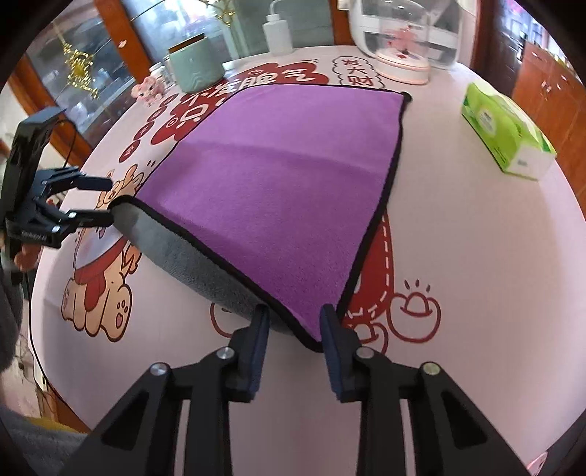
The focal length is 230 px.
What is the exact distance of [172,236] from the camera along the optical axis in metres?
0.175

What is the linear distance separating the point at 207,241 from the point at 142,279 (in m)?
0.087

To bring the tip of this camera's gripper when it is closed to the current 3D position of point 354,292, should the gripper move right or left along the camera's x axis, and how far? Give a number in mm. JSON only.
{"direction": "right", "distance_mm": 42}

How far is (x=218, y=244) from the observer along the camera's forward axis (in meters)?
0.187

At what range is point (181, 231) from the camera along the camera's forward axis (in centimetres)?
17.1

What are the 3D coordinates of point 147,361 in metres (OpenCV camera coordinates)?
(-0.134, 0.100, 0.154)

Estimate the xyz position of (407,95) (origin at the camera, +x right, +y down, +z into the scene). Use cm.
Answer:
(17.6, -24.0, 24.9)

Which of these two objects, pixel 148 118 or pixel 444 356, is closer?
pixel 444 356

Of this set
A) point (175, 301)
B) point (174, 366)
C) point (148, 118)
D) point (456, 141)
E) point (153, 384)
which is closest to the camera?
point (153, 384)

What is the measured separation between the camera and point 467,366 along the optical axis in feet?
0.372

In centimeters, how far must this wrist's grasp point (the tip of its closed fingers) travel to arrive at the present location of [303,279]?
3.7

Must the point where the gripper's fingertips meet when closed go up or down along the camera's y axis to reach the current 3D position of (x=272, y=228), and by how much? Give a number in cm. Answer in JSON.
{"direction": "up", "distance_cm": 5.5}

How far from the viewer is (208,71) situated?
1.123 ft

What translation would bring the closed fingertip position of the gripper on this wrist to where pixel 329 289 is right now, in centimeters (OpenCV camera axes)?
(2.4, -1.0, 2.6)

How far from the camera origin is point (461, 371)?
113mm

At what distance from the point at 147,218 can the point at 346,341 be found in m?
0.215

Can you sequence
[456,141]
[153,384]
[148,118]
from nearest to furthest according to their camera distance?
1. [153,384]
2. [456,141]
3. [148,118]

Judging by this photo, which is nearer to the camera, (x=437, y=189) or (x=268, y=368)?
(x=268, y=368)

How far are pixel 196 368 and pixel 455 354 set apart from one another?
0.545 feet

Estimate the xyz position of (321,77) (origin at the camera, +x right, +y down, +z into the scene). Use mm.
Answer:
(50, -310, 309)

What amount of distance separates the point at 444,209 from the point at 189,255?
0.732 feet

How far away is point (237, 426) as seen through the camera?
0.409 feet

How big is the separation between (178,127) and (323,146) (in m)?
0.275

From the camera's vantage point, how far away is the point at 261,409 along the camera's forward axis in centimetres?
12.9

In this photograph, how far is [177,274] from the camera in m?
0.173

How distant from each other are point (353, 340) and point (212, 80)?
0.542 meters
